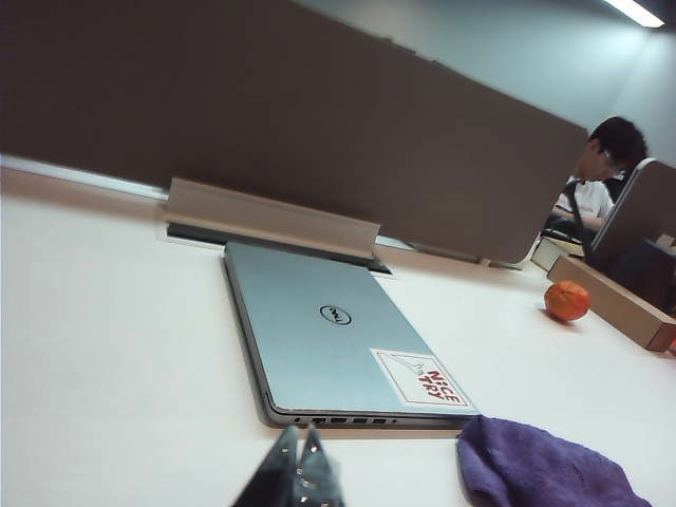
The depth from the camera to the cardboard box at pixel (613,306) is 105.2 centimeters.
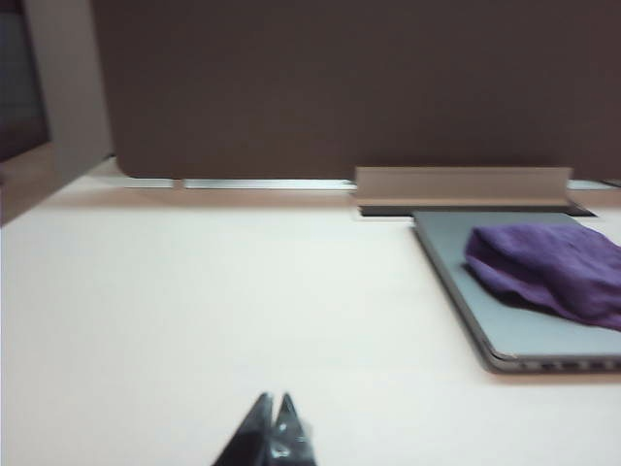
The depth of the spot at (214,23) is 70.7 centimeters.
